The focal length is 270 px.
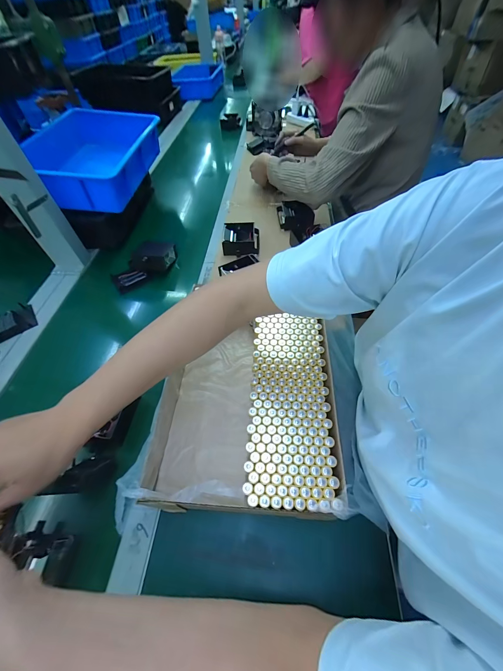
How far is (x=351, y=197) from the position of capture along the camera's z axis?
0.766 m

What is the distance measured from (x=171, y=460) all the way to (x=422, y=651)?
1.045 feet

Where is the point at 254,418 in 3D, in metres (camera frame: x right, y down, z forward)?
(0.004, 0.119, 0.381)

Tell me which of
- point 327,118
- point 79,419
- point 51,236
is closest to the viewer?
point 79,419

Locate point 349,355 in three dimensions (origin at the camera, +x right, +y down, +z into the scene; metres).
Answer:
(0.173, 0.036, 0.471)

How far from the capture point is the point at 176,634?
230 millimetres

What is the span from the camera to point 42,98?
1168mm

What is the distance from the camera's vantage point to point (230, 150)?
4.313 ft

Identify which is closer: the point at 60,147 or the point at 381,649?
the point at 381,649

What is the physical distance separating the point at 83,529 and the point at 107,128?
1.022 metres

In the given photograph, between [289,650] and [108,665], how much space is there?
14.7 cm

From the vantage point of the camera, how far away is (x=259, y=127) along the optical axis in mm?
1107

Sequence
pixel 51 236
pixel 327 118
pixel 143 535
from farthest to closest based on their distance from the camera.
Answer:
pixel 327 118 > pixel 51 236 > pixel 143 535

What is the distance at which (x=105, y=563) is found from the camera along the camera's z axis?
394mm

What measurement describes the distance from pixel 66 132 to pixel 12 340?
0.660 metres

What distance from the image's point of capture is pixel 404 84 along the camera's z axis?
0.598 metres

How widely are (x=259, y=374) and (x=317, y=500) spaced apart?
0.182 meters

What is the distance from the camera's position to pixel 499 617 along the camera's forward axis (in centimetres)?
15.9

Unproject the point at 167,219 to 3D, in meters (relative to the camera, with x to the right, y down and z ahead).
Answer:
(-0.310, -0.425, 0.981)

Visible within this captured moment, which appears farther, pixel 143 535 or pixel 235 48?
pixel 235 48

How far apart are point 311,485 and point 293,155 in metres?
1.006

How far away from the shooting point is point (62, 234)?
0.622 meters

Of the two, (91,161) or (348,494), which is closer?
(348,494)
